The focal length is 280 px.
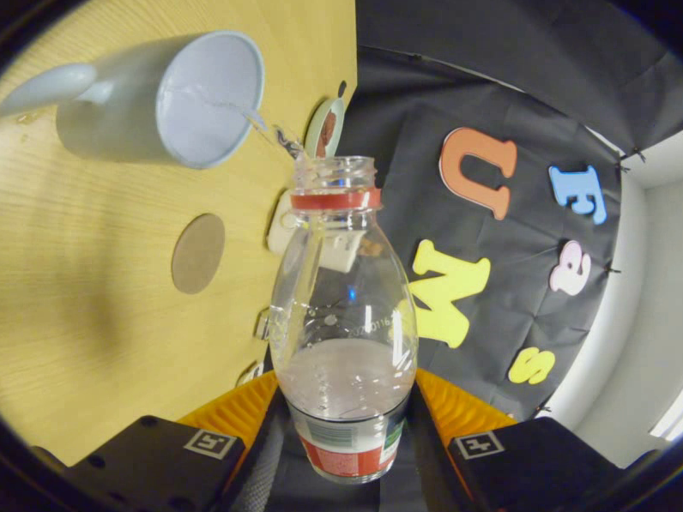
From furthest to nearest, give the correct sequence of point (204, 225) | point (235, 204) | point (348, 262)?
1. point (235, 204)
2. point (204, 225)
3. point (348, 262)

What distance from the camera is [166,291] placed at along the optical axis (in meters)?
0.299

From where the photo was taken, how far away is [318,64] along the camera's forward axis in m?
0.483

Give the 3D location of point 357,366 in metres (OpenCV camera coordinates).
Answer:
(0.006, 0.046, 0.094)

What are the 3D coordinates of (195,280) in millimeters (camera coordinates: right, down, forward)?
(-205, 39, 355)

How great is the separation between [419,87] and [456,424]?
3.598 feet

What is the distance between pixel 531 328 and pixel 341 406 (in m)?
1.144

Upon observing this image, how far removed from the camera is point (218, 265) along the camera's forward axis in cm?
40.8

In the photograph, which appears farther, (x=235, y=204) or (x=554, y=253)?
(x=554, y=253)

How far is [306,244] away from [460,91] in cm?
110.8

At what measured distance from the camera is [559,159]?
0.869 meters

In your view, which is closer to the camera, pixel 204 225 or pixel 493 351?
pixel 204 225

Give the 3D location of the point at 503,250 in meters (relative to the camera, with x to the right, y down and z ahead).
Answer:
(0.565, -0.023, 0.871)

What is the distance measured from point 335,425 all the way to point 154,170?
0.957 ft

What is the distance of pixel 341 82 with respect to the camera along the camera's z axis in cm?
65.1

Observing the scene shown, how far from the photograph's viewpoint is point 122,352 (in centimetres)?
22.8

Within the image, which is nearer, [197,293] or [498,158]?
[197,293]

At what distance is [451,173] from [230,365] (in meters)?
0.892

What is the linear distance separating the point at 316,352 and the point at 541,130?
130.5 cm

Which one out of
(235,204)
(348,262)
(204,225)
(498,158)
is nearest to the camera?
(348,262)

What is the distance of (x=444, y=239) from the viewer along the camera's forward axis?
85.0 cm

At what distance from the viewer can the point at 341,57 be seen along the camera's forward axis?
56.3cm

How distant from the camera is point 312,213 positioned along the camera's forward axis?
0.093 m
